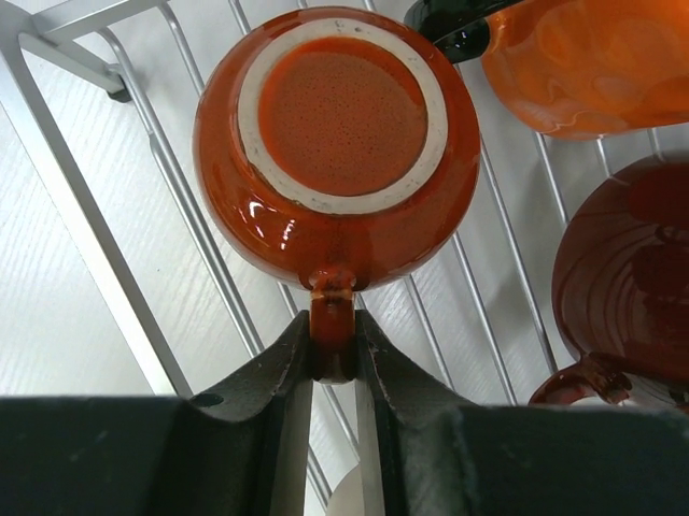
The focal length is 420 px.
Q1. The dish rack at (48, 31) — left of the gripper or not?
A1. yes

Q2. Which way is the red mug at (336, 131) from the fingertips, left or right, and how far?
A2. right 2mm

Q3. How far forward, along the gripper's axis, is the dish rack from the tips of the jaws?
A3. 61mm

